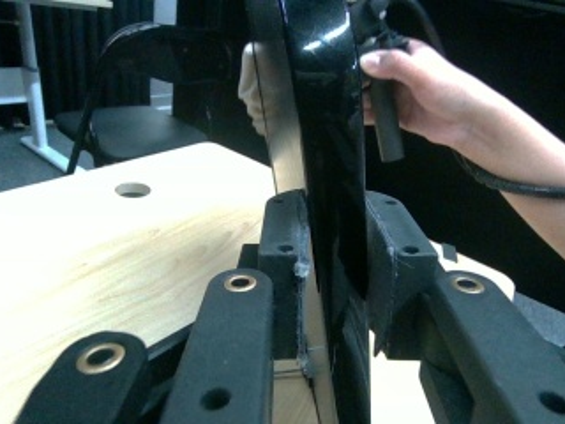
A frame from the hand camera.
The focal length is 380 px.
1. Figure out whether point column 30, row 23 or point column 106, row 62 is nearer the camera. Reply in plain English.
Point column 106, row 62 is the nearer one.
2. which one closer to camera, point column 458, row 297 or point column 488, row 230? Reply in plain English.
Point column 458, row 297 is closer to the camera.
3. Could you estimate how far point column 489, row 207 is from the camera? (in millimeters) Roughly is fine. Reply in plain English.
That's 1157 millimeters.
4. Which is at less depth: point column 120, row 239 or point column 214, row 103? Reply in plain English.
Point column 120, row 239.
